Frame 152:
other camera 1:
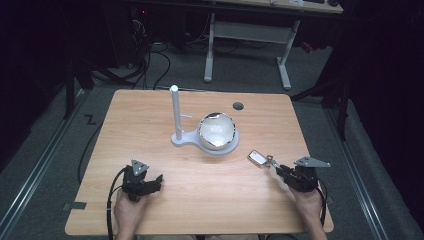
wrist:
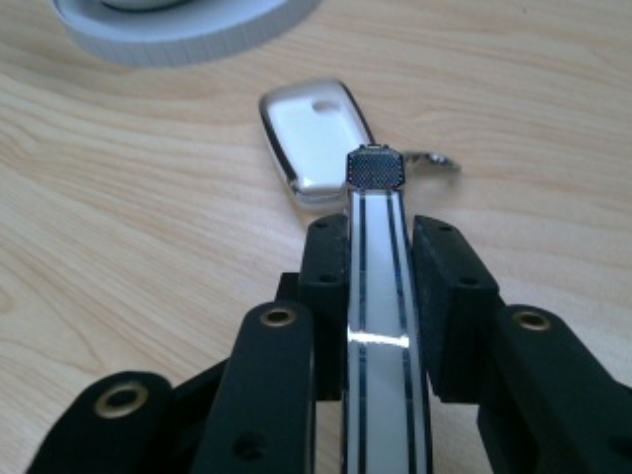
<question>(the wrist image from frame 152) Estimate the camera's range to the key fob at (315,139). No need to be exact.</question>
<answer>Close to 18cm.</answer>
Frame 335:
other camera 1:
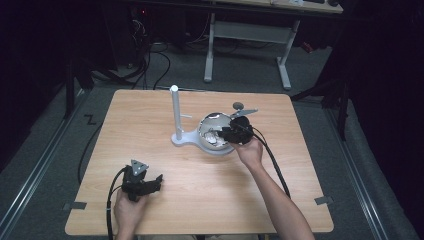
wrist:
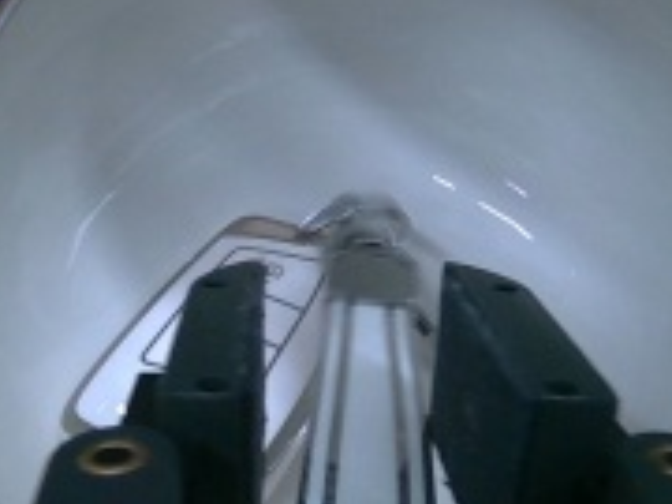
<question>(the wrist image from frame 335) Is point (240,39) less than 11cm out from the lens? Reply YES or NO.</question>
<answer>NO</answer>
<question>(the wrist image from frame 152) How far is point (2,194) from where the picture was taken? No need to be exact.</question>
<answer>About 20cm.</answer>
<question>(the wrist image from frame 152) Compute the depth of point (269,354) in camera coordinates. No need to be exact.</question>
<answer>I'd say 6cm.</answer>
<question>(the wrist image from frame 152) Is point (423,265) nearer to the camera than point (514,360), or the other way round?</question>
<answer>That's point (514,360).</answer>
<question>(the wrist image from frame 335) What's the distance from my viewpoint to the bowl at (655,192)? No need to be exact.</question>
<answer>I'd say 13cm.</answer>
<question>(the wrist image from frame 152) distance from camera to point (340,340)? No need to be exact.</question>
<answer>It's 8cm away.</answer>
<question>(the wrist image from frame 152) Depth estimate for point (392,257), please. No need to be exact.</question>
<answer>About 10cm from the camera.</answer>
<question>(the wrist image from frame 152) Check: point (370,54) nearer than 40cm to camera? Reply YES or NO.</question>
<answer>YES</answer>
